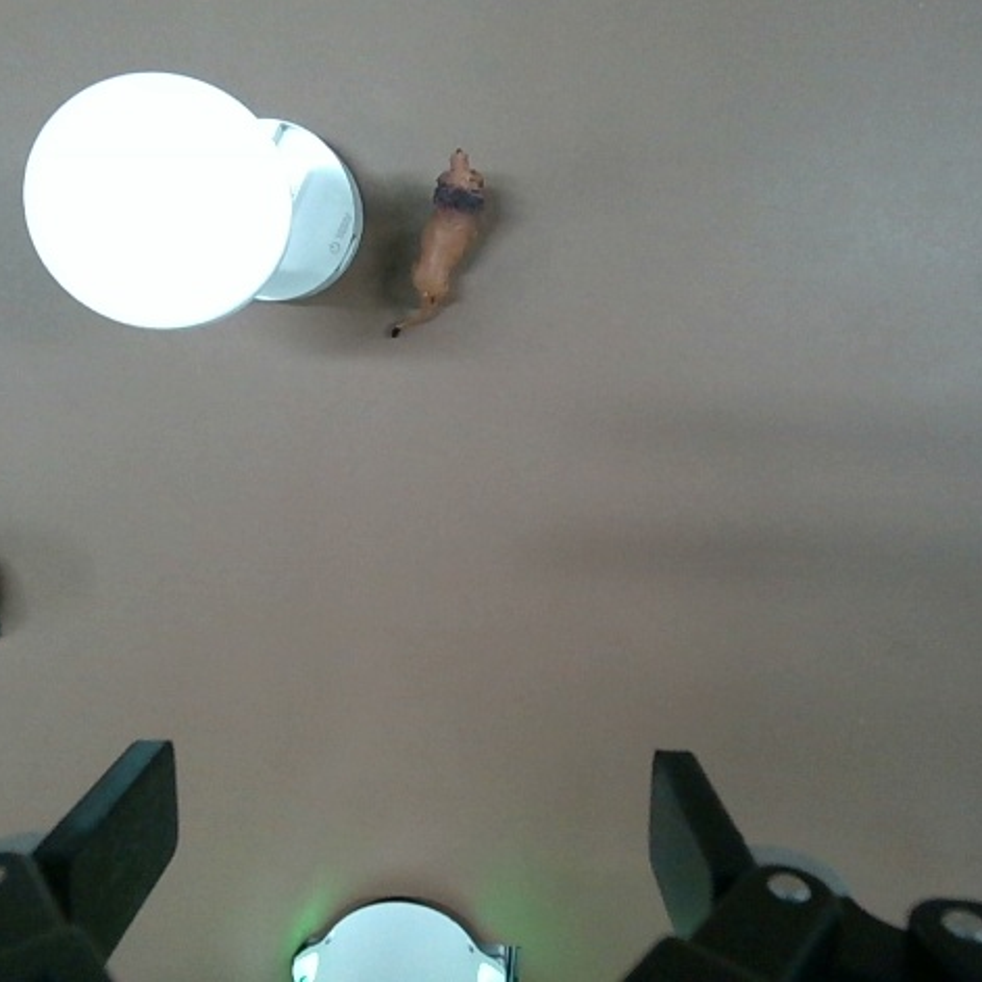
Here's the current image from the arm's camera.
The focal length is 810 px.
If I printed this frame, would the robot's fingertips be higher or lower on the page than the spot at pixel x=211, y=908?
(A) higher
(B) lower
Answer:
A
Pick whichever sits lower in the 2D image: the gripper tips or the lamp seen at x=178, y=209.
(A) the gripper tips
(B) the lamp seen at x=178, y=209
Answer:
A
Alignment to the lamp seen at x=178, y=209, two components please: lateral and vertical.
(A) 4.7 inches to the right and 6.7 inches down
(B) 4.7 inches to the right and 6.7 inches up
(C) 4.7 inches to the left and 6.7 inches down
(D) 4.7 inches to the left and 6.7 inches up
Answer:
D
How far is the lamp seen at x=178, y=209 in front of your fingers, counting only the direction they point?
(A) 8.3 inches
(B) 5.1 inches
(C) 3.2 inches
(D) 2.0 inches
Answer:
A
